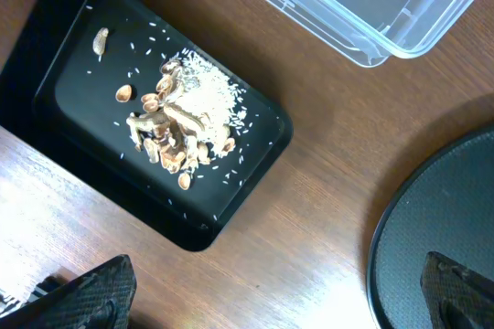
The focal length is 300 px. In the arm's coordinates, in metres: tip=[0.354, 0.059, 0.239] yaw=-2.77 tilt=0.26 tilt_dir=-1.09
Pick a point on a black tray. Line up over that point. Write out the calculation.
Black tray: at (55, 106)
Going straight down, the gripper lands at: (286, 151)
Gap right in the picture ≈ -0.264 m
Gap up in the picture ≈ 0.049 m
Picture right, in the arm's axes = (cos(yaw), sin(yaw)) = (cos(-2.77), sin(-2.77)) = (-0.932, -0.363)
Picture up, in the arm's axes = (-sin(yaw), cos(yaw)) = (0.363, -0.932)
Move = gap right × picture right + gap up × picture up = -0.264 × (-0.932, -0.363) + 0.049 × (0.363, -0.932) = (0.264, 0.050) m
Goal = tip + move = (0.354, 0.059) + (0.264, 0.050) = (0.618, 0.109) m
Length of the move = √(0.264² + 0.050²) = 0.269 m
Lined up to begin with (within 0.02 m)? 0.269 ≥ 0.02, so no
